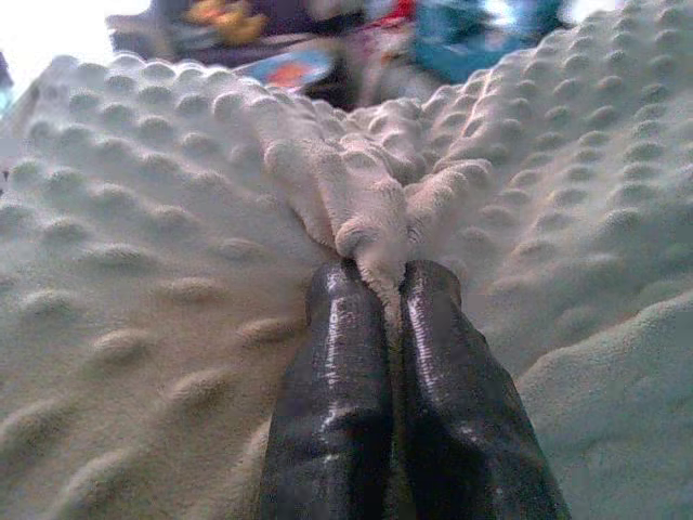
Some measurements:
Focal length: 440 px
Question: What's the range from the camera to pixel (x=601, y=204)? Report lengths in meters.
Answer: 0.122 m

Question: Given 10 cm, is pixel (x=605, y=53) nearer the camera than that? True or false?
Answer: false

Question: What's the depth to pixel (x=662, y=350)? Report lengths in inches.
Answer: 3.5 in

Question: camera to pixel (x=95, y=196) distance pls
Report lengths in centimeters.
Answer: 10.8 cm

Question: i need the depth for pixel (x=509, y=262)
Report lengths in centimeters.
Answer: 11.2 cm

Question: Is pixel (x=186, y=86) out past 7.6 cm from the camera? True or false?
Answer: true

